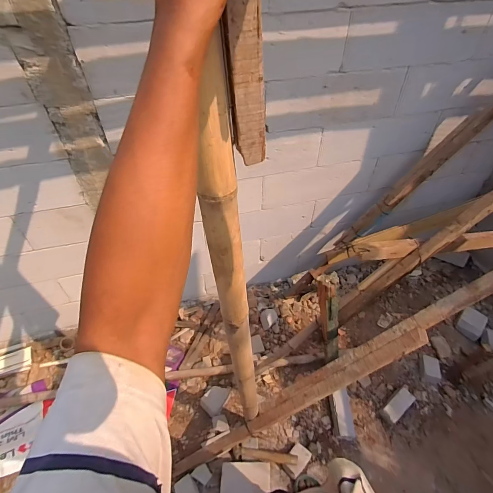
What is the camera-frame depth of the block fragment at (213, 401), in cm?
151.7
